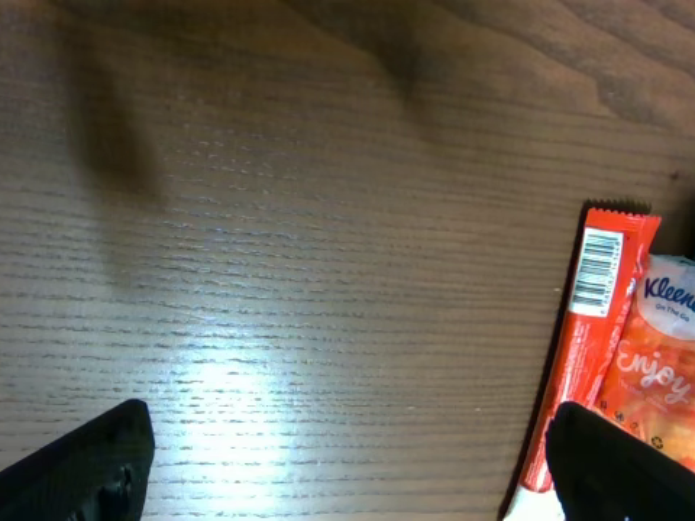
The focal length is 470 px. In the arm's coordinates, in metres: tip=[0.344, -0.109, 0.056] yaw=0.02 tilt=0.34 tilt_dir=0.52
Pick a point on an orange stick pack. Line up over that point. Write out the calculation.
Orange stick pack: pixel (598, 348)
Going straight down, the gripper lands at: (284, 306)
Offset right in the image ≈ 0.124 m
Offset up in the image ≈ -0.027 m
Image right, in the arm's axes = (cos(yaw), sin(yaw)) = (cos(0.02), sin(0.02)) = (1.000, 0.020)
Image up, in the arm's axes = (-sin(yaw), cos(yaw)) = (-0.020, 1.000)
Move = offset right · image right + offset up · image up = 0.124 · (1.000, 0.020) + (-0.027) · (-0.020, 1.000) = (0.125, -0.025) m
Target = tip + move = (0.344, -0.109) + (0.125, -0.025) = (0.469, -0.134) m
Length of the move = √(0.125² + (-0.025)²) = 0.127 m
Lined up before the move (within 0.02 m)? 0.127 ≥ 0.02, so no
